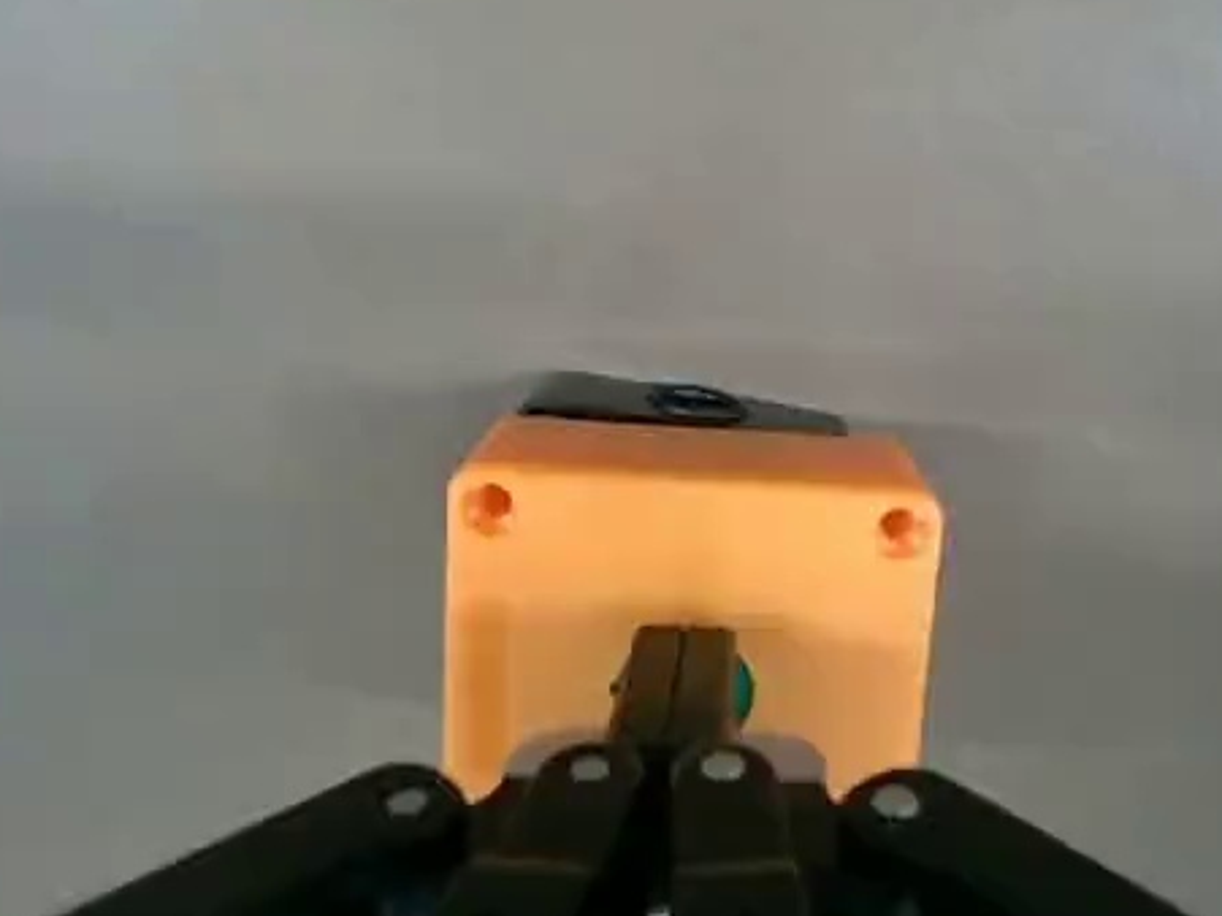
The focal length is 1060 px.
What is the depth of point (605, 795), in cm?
10.5
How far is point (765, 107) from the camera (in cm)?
23.0
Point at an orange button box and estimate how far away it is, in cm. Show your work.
Position in the image: (527, 575)
Edges: (448, 582), (938, 590)
Apparent span = sqrt((938 - 448)**2 + (590 - 582)**2) = 490 px
Real span ~ 7.6 cm
Depth = focal length * real span / apparent span = 1060 * 7.6 / 490 = 16.4 cm
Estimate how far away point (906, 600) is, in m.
0.16
